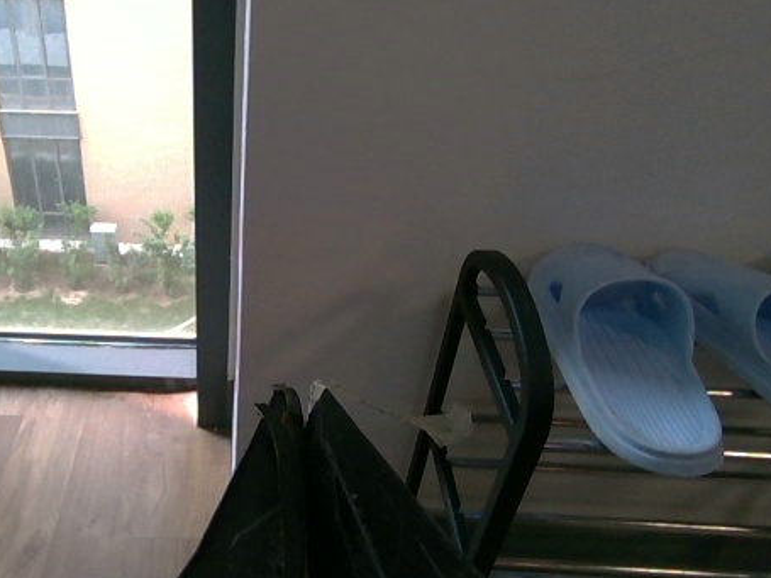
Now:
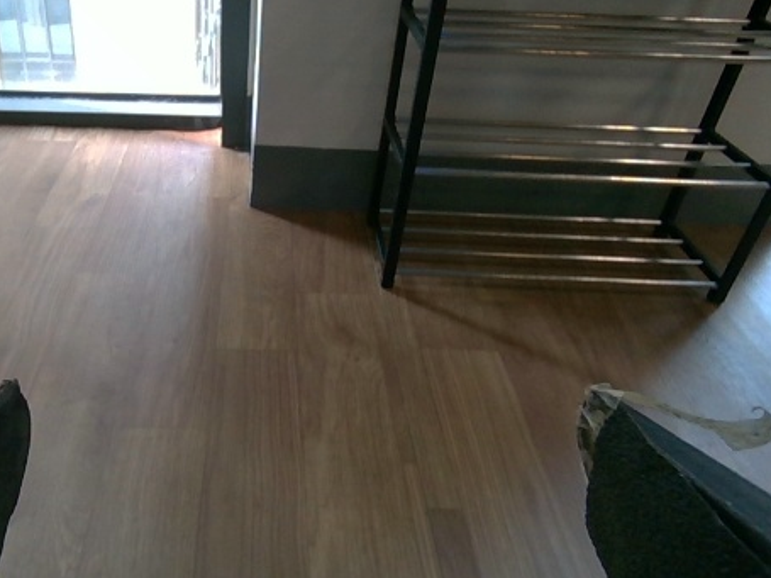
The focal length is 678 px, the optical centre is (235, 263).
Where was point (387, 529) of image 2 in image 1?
hidden
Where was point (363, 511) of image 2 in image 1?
hidden
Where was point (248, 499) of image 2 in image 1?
hidden
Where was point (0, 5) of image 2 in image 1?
out of view
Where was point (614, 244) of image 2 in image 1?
hidden
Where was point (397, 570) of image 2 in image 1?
out of view
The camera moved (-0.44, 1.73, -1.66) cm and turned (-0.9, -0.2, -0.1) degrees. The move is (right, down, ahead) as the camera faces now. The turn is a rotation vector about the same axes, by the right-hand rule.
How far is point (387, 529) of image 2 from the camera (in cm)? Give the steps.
Same point in image 1: hidden, so can't triangulate
Depth ≈ 62.8 cm
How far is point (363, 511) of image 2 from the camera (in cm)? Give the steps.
Same point in image 1: hidden, so can't triangulate
Depth ≈ 64.4 cm
